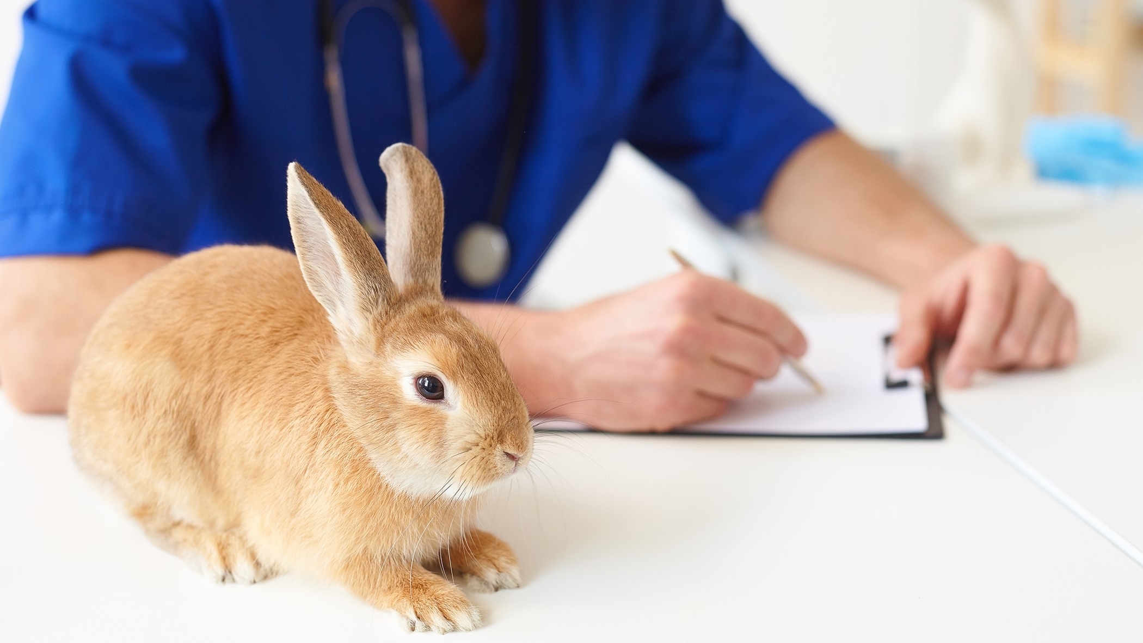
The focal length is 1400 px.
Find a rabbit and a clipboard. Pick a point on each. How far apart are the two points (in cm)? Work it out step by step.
Rabbit: at (311, 409), depth ≈ 53.4 cm
Clipboard: at (846, 389), depth ≈ 74.7 cm
Gap across the image ≈ 24.6 cm
Depth gap = 74.7 - 53.4 = 21.3 cm
Distance = sqrt(gap across the image^2 + depth gap^2) = sqrt(24.6^2 + 21.3^2) = 32.5 cm
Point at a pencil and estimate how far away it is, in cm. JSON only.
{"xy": [784, 357], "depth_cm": 73.8}
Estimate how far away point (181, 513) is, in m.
0.569
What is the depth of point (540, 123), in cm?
97.2
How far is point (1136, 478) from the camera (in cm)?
64.3
